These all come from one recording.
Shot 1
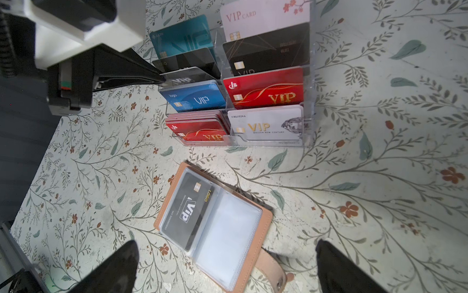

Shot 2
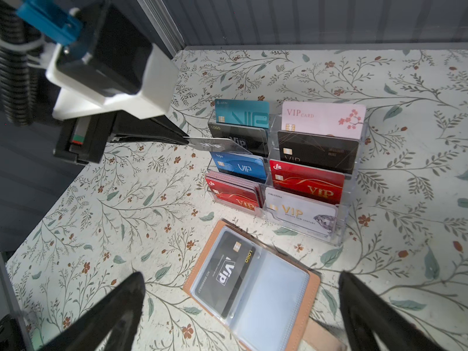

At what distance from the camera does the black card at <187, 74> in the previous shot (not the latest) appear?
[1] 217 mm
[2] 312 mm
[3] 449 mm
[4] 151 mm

1

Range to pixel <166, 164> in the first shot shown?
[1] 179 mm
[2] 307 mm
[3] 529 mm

2

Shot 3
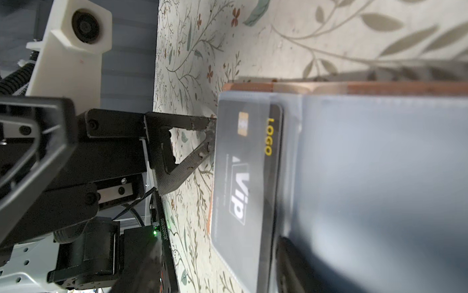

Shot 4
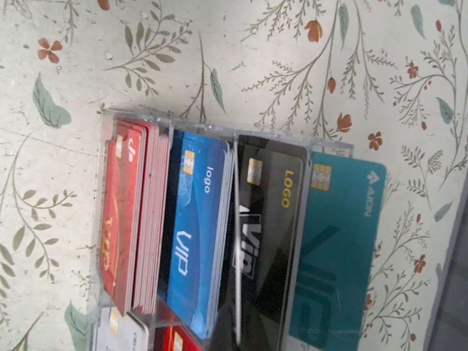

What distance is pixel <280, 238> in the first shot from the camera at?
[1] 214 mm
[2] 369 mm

1

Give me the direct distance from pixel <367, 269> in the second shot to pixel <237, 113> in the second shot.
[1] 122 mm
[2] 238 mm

2

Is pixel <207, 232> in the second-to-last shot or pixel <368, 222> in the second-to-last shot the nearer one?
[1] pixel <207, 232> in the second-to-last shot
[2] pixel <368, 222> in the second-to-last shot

2

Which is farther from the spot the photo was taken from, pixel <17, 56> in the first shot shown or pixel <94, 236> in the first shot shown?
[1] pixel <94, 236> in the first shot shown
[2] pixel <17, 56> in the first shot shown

1

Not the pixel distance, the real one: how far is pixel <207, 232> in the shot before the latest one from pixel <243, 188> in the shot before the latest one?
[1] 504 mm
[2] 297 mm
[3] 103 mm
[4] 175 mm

3

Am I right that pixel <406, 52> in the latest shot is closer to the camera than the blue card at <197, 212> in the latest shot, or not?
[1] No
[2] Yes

1

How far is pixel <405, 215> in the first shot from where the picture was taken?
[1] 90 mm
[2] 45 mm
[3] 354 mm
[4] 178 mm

4

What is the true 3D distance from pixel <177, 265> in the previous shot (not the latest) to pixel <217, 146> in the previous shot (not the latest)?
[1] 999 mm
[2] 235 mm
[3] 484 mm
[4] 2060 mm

2

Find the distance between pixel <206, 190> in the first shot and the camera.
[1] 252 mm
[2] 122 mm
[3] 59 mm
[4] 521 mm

1

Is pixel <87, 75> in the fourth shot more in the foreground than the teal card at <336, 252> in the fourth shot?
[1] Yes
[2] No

2

